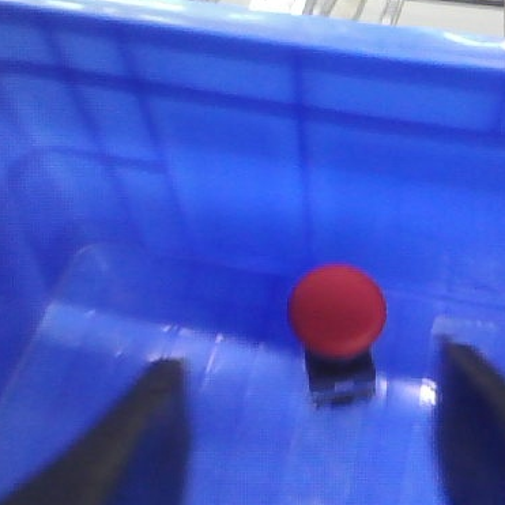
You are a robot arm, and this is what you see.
how wide the red button at (336, 308) is? Round it.
Approximately 4 centimetres.
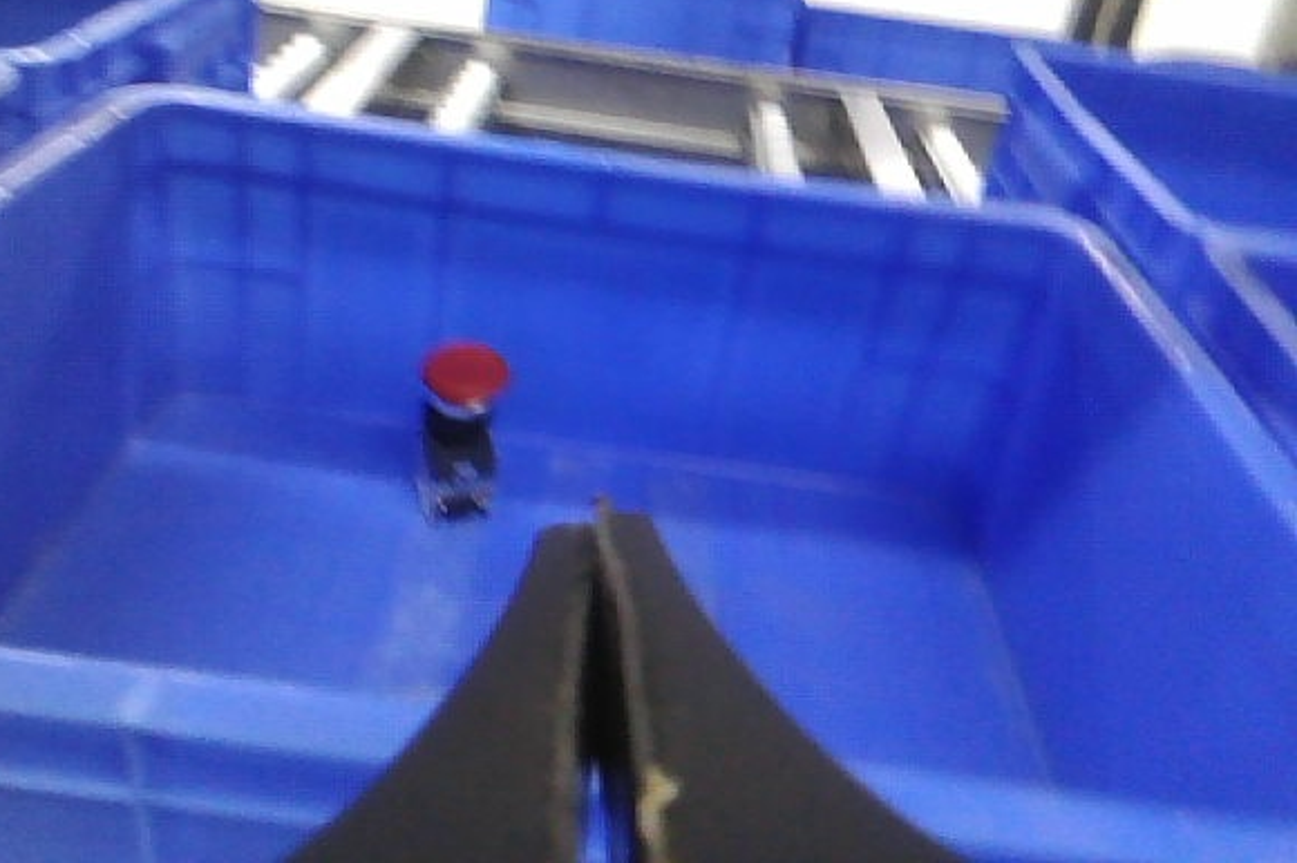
how wide the red-capped button at (464, 372) is? Round it.
Approximately 3 centimetres.
